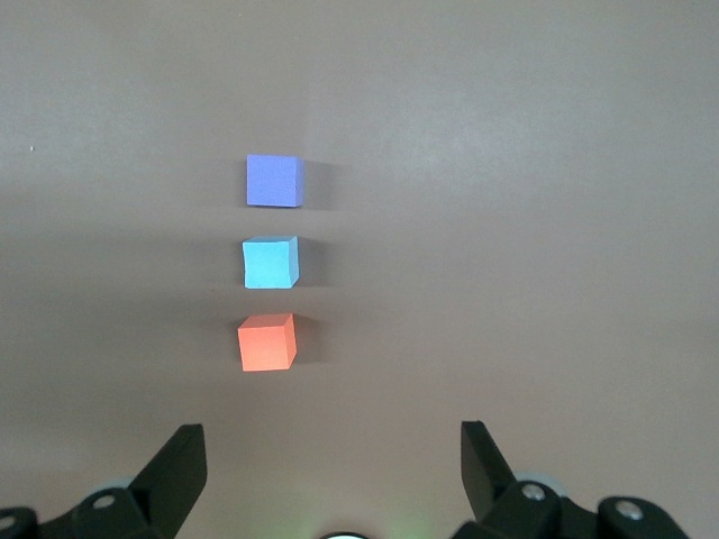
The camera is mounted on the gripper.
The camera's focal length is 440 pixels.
<question>Which of point (55, 467) and point (273, 18) is the camera farther from?
A. point (55, 467)
B. point (273, 18)</question>
<answer>A.</answer>
